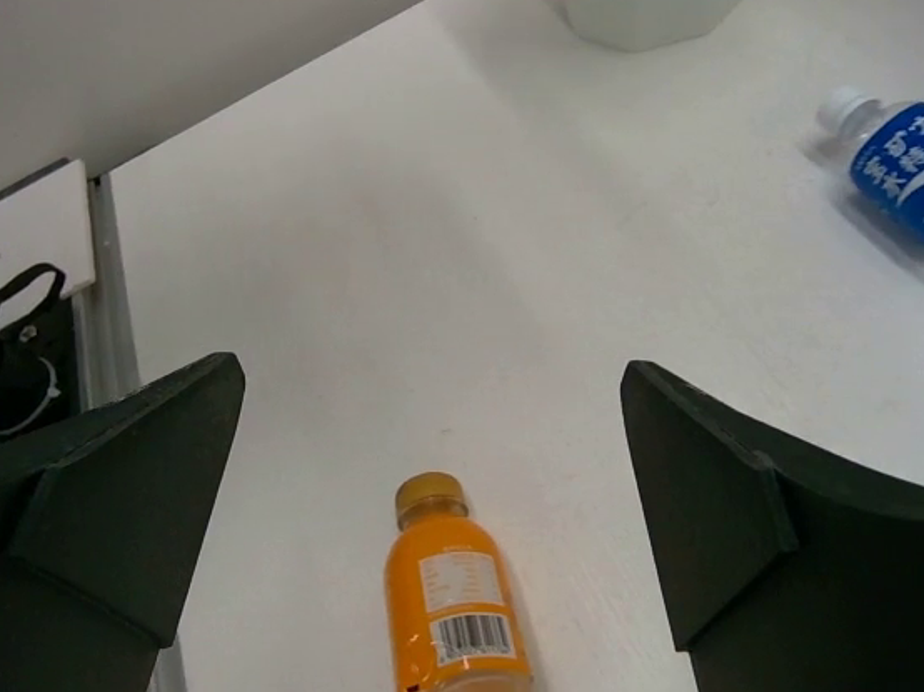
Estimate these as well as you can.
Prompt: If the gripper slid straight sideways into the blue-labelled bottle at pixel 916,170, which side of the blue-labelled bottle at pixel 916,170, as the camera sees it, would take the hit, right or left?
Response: left

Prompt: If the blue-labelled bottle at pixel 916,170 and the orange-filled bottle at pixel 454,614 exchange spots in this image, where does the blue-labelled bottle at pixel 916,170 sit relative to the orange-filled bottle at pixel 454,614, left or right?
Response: left

